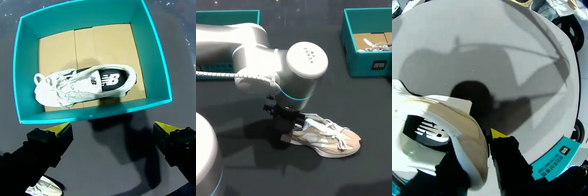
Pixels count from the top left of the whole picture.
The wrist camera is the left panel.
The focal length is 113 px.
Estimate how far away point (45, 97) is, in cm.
26.6
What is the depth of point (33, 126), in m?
0.314
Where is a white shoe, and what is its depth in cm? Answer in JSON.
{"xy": [86, 82], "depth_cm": 26.1}
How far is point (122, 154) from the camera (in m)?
0.344
